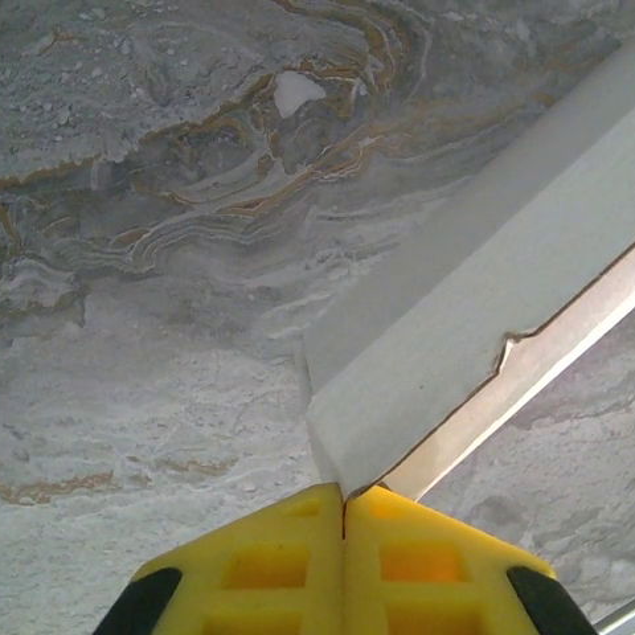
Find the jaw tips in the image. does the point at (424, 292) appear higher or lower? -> higher
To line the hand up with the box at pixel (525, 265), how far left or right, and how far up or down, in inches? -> right 1.4 inches, then up 1.4 inches
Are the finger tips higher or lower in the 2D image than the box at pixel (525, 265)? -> lower
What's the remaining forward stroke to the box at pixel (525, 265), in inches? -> 1.2 inches
